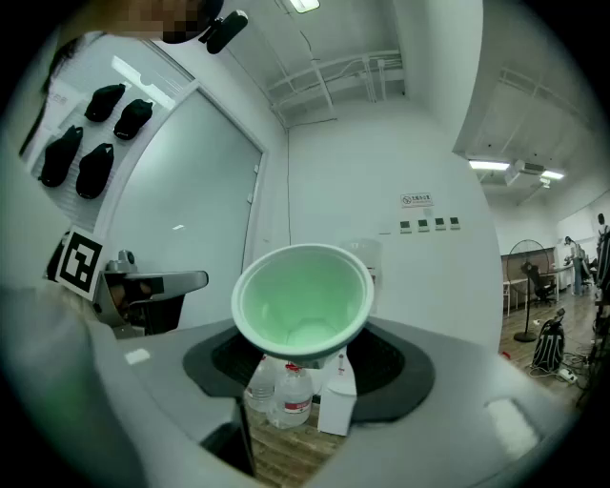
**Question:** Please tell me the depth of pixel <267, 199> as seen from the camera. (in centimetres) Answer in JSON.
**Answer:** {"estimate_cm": 137.4}

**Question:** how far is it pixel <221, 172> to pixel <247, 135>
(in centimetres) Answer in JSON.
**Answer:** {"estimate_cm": 54.9}

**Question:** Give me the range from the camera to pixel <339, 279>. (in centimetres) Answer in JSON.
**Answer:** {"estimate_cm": 10.2}

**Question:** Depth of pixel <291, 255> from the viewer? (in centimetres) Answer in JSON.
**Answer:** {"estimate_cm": 10.5}

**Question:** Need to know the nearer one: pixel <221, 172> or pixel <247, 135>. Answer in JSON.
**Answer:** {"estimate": "pixel <221, 172>"}

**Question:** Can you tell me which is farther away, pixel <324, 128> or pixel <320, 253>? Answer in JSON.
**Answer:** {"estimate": "pixel <324, 128>"}

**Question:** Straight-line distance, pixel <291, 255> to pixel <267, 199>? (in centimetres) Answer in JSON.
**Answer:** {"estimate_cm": 139.0}

